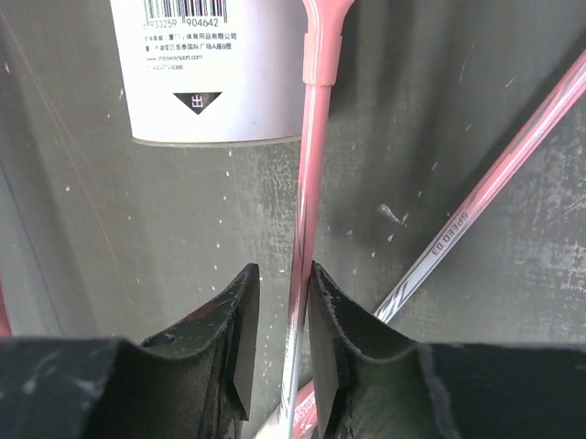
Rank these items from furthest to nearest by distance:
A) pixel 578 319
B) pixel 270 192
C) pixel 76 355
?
pixel 270 192, pixel 578 319, pixel 76 355

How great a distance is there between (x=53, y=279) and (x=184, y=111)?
29.0 centimetres

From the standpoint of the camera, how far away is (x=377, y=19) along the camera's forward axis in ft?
0.418

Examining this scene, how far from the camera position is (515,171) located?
11.9 cm

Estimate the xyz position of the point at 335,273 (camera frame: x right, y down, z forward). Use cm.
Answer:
(2.0, 2.4, 17.1)

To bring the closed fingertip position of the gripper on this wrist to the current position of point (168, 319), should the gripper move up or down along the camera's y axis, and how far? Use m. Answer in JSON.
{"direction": "down", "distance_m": 0.047}

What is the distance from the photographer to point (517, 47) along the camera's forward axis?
0.365 feet

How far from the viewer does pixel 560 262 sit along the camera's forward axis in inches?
4.92

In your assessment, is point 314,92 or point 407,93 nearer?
point 314,92

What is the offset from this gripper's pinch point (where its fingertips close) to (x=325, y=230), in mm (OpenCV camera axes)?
(19, -16, 17)

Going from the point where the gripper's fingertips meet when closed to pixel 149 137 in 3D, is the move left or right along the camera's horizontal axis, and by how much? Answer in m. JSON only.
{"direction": "left", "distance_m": 0.039}

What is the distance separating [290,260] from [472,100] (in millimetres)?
106

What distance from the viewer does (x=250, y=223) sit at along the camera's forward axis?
18.6 centimetres

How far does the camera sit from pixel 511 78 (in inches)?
4.52

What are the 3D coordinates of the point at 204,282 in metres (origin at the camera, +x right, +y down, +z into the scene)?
(-0.054, 0.036, 0.218)

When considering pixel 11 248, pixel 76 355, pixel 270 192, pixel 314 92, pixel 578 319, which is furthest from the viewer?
pixel 11 248

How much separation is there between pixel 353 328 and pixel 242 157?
4.49 inches

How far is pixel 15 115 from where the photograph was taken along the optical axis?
257 mm

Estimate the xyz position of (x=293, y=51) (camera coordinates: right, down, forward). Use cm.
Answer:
(0.0, -4.8, 10.0)

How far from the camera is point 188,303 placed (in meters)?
0.232

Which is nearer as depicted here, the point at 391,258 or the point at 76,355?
the point at 76,355

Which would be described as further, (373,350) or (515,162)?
(515,162)

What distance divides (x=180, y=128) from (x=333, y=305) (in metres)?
0.065

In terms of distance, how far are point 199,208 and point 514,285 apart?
15.4 cm

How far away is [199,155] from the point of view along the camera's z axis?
0.614ft

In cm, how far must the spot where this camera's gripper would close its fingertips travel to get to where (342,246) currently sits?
3.2

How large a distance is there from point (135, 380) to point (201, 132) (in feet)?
0.252
